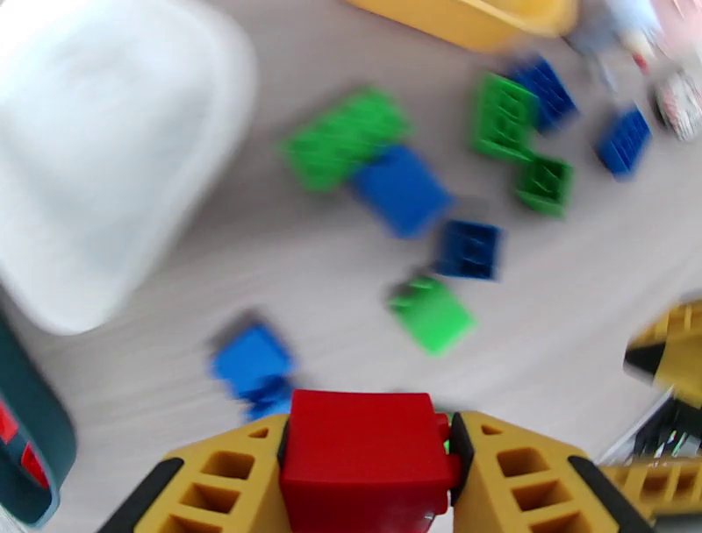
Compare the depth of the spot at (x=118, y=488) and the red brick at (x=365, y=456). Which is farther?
It's the spot at (x=118, y=488).
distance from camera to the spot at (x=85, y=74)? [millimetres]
Roughly 163 millimetres.
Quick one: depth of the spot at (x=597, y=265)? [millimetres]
251 millimetres from the camera.
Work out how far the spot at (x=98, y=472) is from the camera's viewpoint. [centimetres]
Looks like 17.8 centimetres.
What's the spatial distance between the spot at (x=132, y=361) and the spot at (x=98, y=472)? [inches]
I'd say 4.4 inches.
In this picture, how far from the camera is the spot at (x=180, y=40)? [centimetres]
Estimated at 14.8 centimetres.
